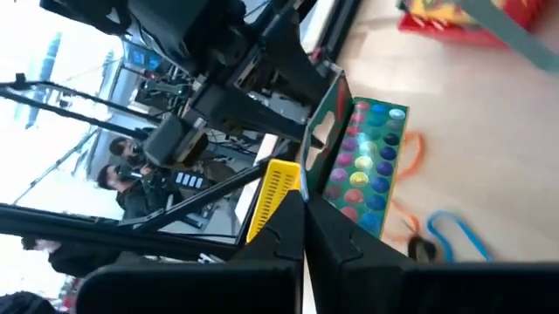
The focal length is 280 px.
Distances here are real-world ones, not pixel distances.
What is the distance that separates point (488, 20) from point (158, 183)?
208.0 centimetres

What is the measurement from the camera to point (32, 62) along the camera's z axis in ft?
10.609

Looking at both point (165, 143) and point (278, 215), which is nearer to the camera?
point (278, 215)

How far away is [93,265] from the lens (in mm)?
2443

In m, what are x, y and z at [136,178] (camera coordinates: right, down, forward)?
(-1.074, 0.176, 2.142)

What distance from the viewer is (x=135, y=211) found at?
84.85 inches

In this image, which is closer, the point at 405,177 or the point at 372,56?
the point at 405,177

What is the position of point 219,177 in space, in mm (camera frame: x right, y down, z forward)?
(-445, 170, 2156)

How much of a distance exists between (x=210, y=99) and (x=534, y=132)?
257mm

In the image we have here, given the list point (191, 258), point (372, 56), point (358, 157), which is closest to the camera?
point (358, 157)

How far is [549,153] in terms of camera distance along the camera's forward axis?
21.5 centimetres

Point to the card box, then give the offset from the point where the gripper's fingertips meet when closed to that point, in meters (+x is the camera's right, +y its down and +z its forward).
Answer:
(316, 181), offset (0.005, -0.008, 0.006)

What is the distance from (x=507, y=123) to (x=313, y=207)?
0.252 m

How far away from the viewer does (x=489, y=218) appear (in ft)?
0.777

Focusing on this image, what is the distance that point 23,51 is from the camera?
10.467ft

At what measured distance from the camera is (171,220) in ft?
1.661

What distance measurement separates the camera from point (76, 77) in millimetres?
3372

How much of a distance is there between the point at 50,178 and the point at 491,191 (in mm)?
4836
